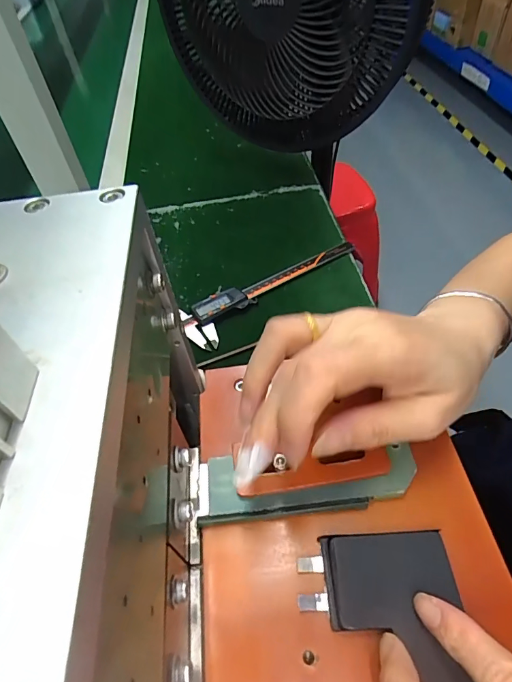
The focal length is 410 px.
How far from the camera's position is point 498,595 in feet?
0.595

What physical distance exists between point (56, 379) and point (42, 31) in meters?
2.254

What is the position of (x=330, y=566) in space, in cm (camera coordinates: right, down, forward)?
(3.5, 10.5, 19.1)

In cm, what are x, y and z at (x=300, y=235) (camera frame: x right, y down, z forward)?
(5.9, -13.9, 54.0)

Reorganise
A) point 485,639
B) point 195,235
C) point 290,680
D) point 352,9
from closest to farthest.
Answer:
point 485,639 < point 290,680 < point 352,9 < point 195,235

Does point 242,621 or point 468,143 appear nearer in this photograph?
point 242,621

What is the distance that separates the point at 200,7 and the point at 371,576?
2.148 feet

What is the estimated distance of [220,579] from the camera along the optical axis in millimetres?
189

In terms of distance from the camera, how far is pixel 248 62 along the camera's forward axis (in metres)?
0.513

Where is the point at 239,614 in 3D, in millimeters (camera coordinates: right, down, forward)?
(-7, 121, 181)

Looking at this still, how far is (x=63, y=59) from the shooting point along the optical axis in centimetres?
196.9

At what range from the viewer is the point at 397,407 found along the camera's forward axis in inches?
7.21

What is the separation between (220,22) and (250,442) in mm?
591

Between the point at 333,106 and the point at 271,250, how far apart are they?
188mm

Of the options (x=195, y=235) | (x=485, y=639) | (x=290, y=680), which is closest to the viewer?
(x=485, y=639)

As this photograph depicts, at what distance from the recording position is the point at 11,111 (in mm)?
378

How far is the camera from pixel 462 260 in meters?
2.303

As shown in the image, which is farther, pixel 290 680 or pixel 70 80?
pixel 70 80

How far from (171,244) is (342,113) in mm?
266

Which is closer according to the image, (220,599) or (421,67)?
(220,599)

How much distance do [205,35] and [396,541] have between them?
617 millimetres

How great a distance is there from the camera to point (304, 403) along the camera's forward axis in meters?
0.158

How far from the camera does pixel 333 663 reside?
0.559 feet
